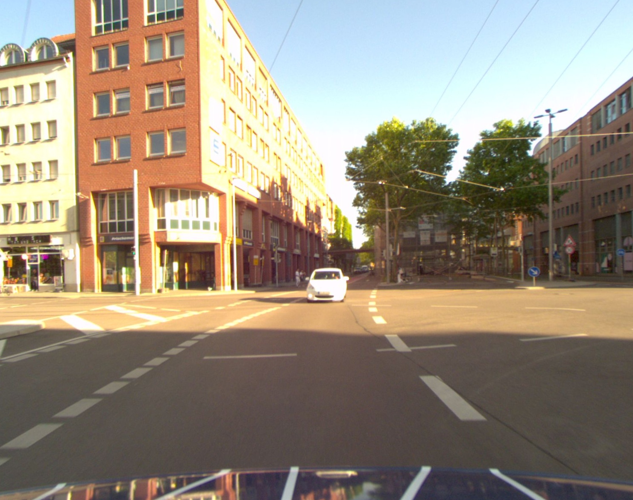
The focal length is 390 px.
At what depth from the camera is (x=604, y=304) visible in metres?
23.1

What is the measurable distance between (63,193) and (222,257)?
40.1ft

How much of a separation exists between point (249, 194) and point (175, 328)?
80.5ft

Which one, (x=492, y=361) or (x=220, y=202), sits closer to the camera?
(x=492, y=361)

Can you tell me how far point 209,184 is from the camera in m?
26.3

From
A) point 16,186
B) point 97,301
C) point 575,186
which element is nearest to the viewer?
point 97,301

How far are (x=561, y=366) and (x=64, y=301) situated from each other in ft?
83.9

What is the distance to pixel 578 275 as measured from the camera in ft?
188

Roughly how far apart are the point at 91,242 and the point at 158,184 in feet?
22.2

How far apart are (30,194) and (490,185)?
44.2 m

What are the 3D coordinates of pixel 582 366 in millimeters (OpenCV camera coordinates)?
(5565, 2482, 8441)

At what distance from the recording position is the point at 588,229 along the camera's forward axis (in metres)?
51.2

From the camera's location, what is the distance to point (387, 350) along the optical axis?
10.8 m

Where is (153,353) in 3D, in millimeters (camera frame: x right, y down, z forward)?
(-3286, 2055, 7434)

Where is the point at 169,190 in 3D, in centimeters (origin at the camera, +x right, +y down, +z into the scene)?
(-1038, -408, 2678)

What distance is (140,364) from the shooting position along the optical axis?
258 inches

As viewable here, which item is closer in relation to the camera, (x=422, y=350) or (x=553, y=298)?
(x=422, y=350)

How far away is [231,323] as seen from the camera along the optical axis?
11354 millimetres

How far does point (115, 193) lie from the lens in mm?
27462

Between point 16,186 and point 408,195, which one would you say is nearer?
point 16,186

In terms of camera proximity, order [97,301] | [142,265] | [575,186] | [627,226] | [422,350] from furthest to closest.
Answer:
[575,186]
[627,226]
[142,265]
[97,301]
[422,350]

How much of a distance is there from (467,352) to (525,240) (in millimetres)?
71615

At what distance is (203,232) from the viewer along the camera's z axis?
28.0 metres
